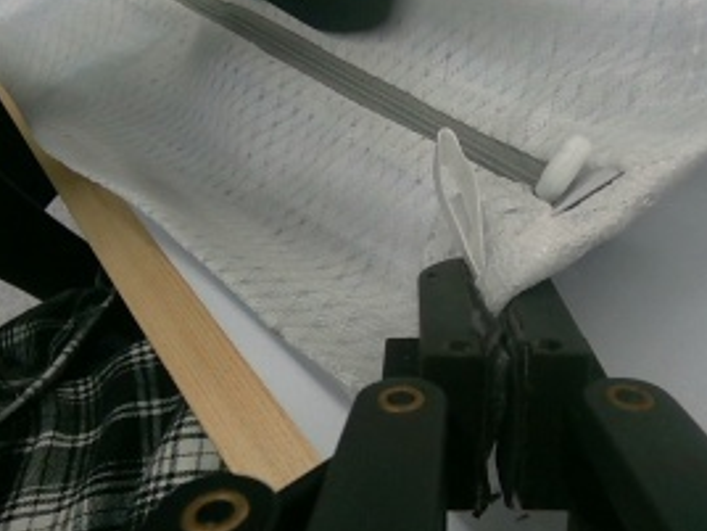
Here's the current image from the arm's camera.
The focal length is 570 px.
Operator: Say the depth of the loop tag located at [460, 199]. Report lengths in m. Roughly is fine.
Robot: 0.13 m
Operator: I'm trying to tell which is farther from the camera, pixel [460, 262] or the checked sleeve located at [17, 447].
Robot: the checked sleeve located at [17, 447]
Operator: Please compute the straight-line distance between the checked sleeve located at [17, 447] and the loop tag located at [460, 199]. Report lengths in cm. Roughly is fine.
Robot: 24 cm
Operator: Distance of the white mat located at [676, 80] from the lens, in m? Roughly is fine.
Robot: 0.12 m
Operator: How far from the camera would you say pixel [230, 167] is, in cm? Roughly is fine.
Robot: 21 cm
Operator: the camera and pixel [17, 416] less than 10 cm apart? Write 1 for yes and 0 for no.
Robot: 0
